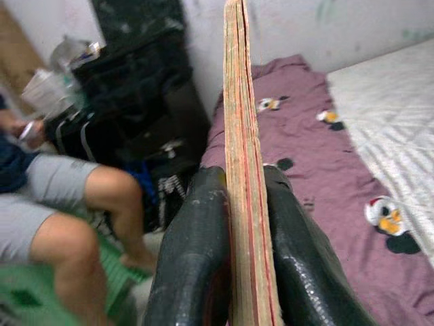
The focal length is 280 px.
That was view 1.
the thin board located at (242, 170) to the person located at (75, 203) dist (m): 0.934
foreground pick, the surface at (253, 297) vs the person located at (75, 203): surface at (253, 297)
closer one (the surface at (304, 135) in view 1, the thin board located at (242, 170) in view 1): thin board located at (242, 170) in view 1
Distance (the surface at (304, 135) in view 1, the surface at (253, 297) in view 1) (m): 0.853
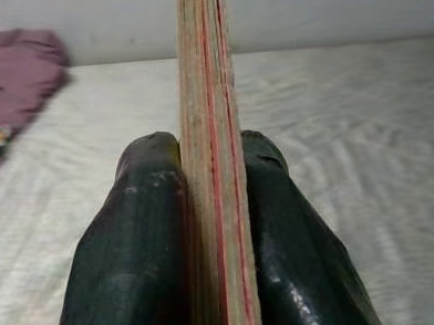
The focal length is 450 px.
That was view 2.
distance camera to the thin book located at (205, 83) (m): 0.084
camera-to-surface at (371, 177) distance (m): 0.807
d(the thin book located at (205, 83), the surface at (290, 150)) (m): 0.819
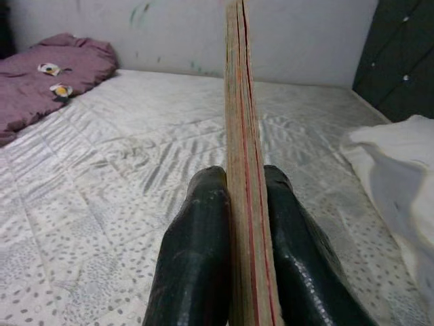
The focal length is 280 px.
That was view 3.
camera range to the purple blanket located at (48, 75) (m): 1.202
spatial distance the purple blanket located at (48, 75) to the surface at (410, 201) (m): 1.371
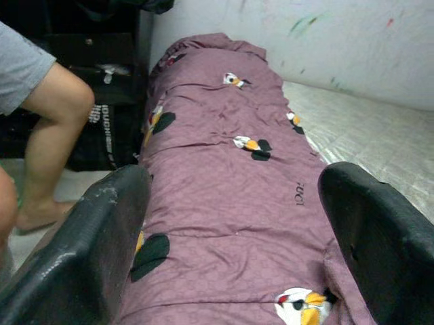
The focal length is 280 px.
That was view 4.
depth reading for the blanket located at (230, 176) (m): 0.698
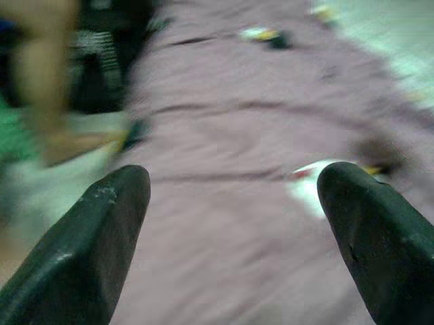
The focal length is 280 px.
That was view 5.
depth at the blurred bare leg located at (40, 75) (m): 0.815
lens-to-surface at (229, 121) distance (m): 0.385
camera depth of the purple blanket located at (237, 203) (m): 0.271
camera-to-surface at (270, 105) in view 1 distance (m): 1.137
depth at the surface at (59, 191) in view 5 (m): 0.831
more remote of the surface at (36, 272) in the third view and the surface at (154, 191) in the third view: surface at (154, 191) in the third view
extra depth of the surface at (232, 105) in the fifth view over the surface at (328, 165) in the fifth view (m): 0.314
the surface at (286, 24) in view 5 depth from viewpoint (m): 0.774
